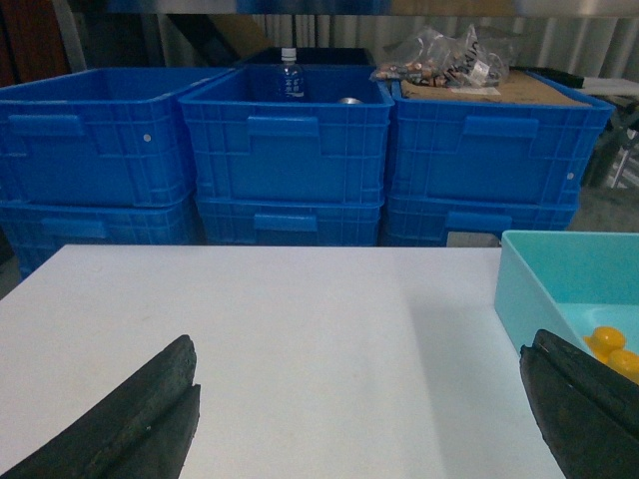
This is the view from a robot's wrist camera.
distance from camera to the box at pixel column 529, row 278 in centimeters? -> It's roughly 39.6 centimetres from the lens.
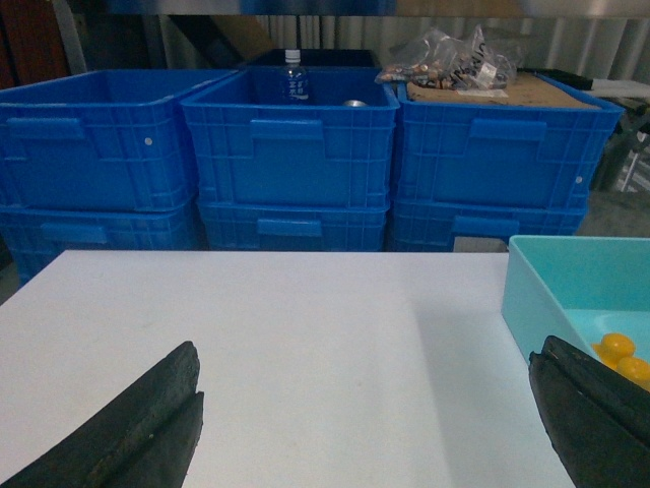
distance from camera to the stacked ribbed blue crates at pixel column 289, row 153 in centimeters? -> It's roughly 60.8 centimetres from the lens.
